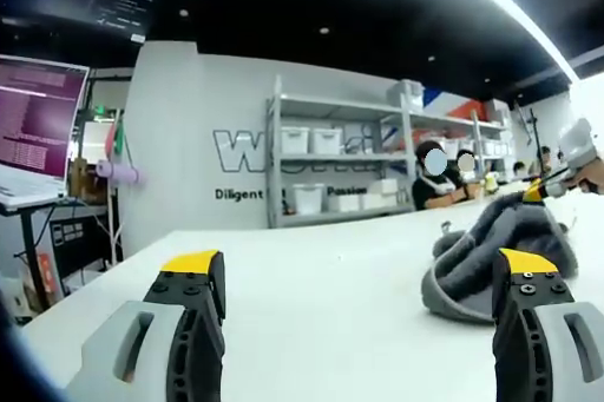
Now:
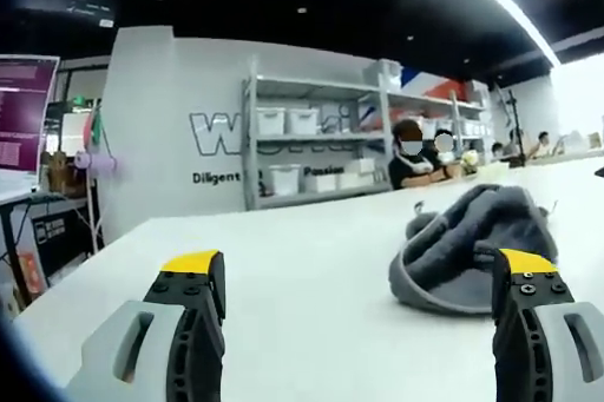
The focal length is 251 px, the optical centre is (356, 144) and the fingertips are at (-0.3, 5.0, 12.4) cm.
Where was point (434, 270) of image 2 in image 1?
[464, 284]
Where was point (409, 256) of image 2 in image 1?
[441, 270]
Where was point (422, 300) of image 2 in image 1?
[453, 310]
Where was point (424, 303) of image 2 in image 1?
[454, 313]
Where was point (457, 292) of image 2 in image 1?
[484, 303]
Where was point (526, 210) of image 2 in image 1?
[548, 226]
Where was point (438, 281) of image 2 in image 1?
[468, 293]
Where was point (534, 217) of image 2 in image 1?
[556, 233]
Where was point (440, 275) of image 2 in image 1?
[469, 288]
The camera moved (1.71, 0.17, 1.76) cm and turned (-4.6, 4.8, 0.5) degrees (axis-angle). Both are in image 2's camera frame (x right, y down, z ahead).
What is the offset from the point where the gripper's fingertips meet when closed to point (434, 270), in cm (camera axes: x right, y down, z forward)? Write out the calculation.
Match in image 1: (464, 284)
Lens distortion: too large to triangulate
Estimated depth ≈ 23.3 cm
Right of the camera ≈ 8.3 cm
Down from the camera ≈ 13.4 cm
From the fingertips = (right, down, depth) - fingertips = (8.3, 13.4, 23.3) - (-0.3, 5.0, 12.4) = (8.6, 8.4, 10.9) cm
Between the fingers? no
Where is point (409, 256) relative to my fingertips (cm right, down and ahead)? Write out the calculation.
Match in image 1: (441, 270)
Lens distortion: too large to triangulate
Estimated depth ≈ 24.8 cm
Right of the camera ≈ 5.8 cm
Down from the camera ≈ 12.1 cm
From the fingertips = (right, down, depth) - fingertips = (5.8, 12.1, 24.8) - (-0.3, 5.0, 12.4) = (6.1, 7.1, 12.4) cm
Between the fingers? no
